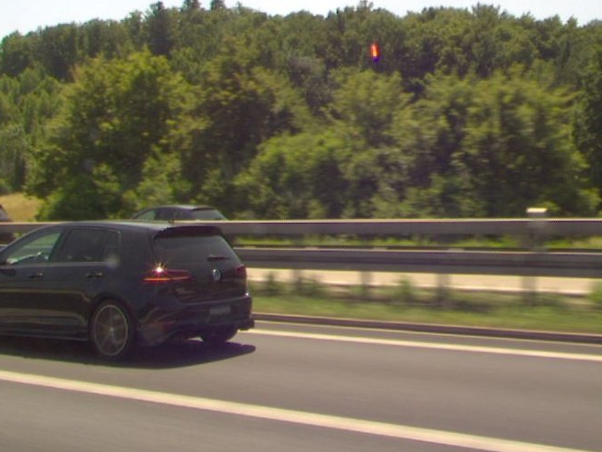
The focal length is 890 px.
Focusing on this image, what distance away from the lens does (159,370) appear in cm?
896

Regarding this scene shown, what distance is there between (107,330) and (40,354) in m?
1.08

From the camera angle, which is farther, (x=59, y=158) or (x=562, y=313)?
(x=59, y=158)

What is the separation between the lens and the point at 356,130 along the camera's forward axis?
35935 mm

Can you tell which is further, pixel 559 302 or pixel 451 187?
pixel 451 187

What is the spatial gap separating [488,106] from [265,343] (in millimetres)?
25346

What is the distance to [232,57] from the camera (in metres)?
40.8

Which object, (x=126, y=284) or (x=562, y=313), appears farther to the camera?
(x=562, y=313)

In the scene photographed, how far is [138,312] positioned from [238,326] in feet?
4.04

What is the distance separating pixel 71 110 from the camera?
4751 cm

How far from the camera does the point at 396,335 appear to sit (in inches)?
441

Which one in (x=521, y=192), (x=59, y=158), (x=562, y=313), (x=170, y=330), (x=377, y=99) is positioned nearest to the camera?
(x=170, y=330)

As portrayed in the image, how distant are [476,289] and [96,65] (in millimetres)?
37642

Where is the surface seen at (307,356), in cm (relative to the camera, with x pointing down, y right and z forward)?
(135, 9, 970)

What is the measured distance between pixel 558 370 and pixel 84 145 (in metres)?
39.0

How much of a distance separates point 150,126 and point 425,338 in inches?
1410

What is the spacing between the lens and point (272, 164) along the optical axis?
36518 millimetres

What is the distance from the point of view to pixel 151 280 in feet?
30.2

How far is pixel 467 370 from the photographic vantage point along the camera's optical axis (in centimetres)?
874

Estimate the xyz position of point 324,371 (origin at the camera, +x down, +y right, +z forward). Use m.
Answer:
(1.35, 0.24, 8.63)

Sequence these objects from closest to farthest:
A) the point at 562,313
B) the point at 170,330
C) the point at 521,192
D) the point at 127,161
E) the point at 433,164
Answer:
the point at 170,330 < the point at 562,313 < the point at 521,192 < the point at 433,164 < the point at 127,161

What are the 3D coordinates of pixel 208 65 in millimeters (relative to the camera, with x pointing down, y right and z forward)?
(-7161, -4186, 41731)

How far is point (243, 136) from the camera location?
39.9 meters
